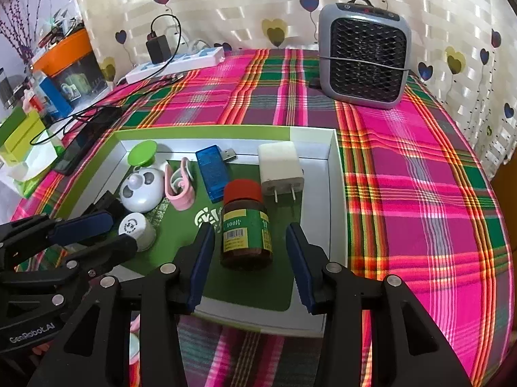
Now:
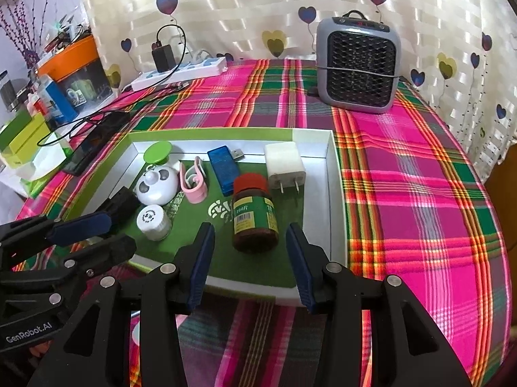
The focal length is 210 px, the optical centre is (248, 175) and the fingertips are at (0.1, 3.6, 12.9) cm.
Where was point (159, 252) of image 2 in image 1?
[143, 264]
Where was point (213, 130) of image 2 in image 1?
[204, 128]
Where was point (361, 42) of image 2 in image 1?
[368, 31]
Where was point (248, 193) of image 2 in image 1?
[241, 204]
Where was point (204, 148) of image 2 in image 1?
[193, 147]
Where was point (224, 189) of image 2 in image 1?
[212, 195]
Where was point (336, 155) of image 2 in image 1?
[339, 157]
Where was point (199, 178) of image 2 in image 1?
[185, 182]
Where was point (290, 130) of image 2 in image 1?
[287, 128]
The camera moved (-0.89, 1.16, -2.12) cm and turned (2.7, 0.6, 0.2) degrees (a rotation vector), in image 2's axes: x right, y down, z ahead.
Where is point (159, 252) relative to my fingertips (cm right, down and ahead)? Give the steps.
Same point in image 1: (143, 264)
Lens distortion: too large to triangulate
Estimated depth ≈ 15.3 cm
Right of the camera ≈ -7.3 cm
Down from the camera ≈ 6.3 cm
Offset = (right, down, depth) - fingertips = (-7.3, 6.3, 15.3) - (0.1, 3.6, 12.9) = (-7.4, 2.7, 2.4) cm
Is that point where the fingertips would close? no
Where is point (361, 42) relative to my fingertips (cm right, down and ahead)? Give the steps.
Same point in image 1: (368, 31)
Lens distortion: too large to triangulate
Estimated depth ≈ 18.9 cm
Right of the camera ≈ 13.7 cm
Down from the camera ≈ -16.2 cm
Offset = (right, down, depth) - fingertips = (13.7, -16.2, 18.9) - (0.1, 3.6, 12.9) = (13.6, -19.8, 6.0) cm
Is that point where the fingertips would close? no
